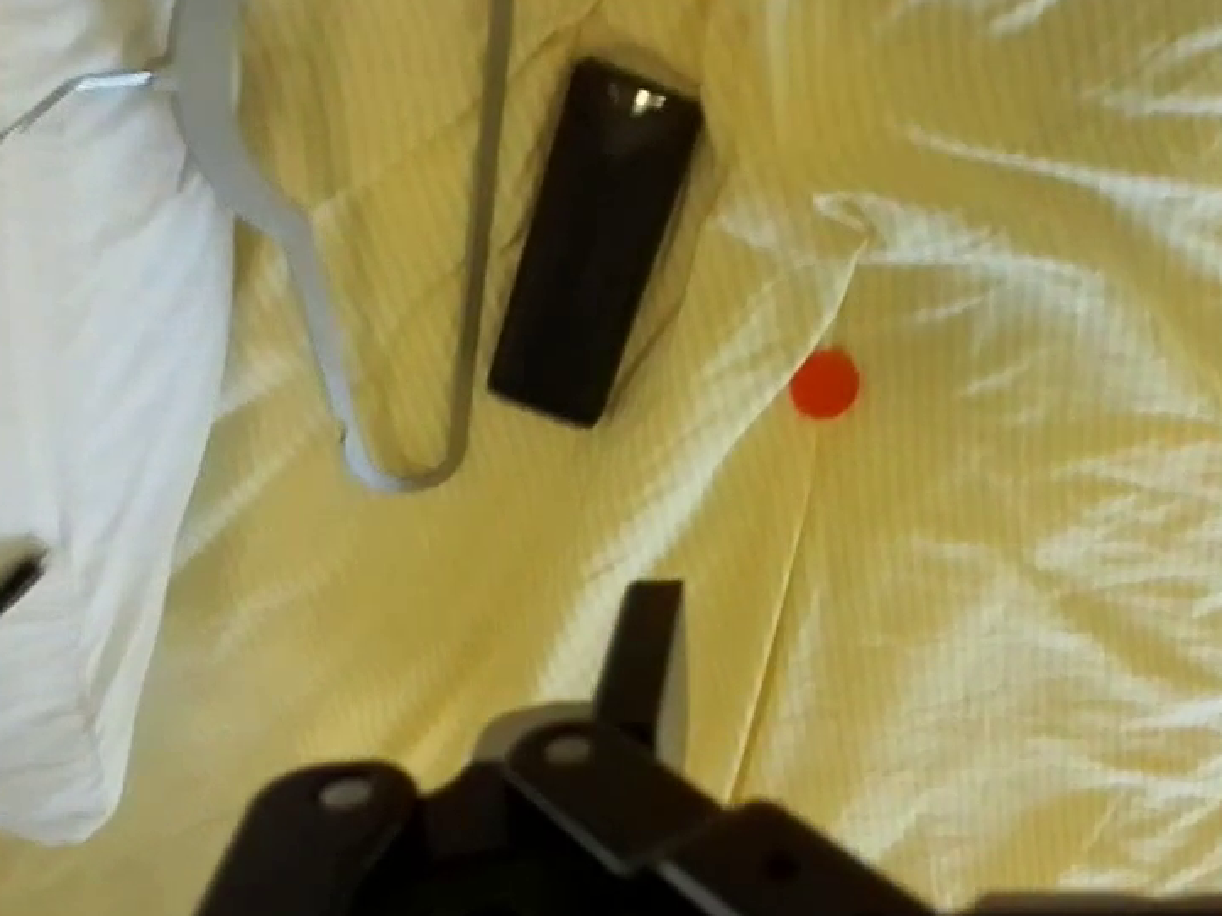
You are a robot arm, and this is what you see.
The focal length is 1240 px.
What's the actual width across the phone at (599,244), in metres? 0.055 metres
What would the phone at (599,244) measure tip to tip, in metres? 0.158 metres
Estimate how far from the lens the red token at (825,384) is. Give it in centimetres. 57.1 centimetres
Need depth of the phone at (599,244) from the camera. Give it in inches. 20.5 inches
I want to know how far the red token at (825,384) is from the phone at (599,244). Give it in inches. 4.8 inches
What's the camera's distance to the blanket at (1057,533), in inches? 24.1 inches
